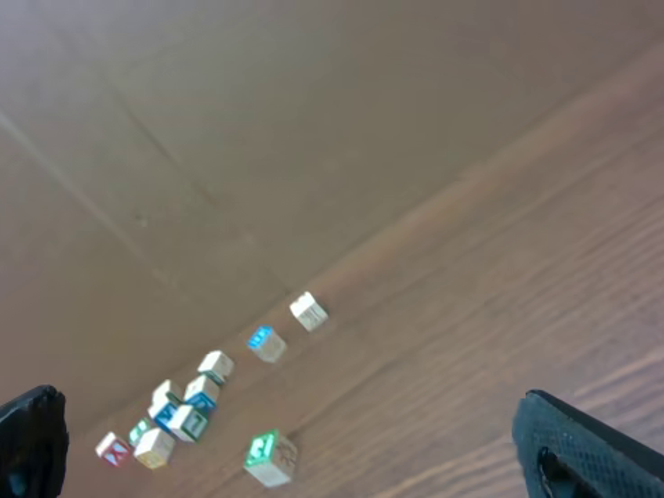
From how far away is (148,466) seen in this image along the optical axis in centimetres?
52.3

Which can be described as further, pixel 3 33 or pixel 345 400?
pixel 3 33

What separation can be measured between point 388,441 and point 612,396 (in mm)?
153

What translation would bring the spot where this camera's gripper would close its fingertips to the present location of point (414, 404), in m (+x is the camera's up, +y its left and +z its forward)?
(-0.086, -0.070, 0.259)

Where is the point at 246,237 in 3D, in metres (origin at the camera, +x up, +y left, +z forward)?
(0.017, 0.121, 0.628)

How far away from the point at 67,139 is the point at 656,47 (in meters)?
0.727

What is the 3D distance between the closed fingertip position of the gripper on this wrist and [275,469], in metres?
0.310

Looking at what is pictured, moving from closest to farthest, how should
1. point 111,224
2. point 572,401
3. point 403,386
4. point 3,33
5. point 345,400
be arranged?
point 572,401, point 403,386, point 345,400, point 3,33, point 111,224

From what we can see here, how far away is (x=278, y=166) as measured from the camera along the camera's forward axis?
586 mm

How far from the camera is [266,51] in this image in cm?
52.5

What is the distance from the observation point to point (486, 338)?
361 millimetres

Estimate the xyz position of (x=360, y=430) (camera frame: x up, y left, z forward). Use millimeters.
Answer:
(-148, -22, 368)

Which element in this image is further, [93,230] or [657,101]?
[93,230]

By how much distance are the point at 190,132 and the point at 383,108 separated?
0.808ft

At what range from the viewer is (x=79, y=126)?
552 millimetres

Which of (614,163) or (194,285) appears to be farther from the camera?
(194,285)

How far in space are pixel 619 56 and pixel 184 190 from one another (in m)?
0.557

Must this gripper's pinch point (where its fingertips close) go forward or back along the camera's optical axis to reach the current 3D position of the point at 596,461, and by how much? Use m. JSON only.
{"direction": "back", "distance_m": 0.021}

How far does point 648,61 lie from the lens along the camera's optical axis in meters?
0.533

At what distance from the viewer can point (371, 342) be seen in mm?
450

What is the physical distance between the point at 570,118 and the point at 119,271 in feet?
2.075

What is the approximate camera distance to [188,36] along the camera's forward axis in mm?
514

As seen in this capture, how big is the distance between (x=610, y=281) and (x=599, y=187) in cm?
12.3

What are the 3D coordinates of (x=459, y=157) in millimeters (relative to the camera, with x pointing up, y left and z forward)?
(119, -163, 590)

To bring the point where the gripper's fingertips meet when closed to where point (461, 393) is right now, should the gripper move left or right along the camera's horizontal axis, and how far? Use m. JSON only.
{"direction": "right", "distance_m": 0.101}

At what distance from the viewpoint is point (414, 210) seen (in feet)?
2.026

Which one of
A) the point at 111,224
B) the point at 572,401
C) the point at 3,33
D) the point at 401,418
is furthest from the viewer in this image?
the point at 111,224
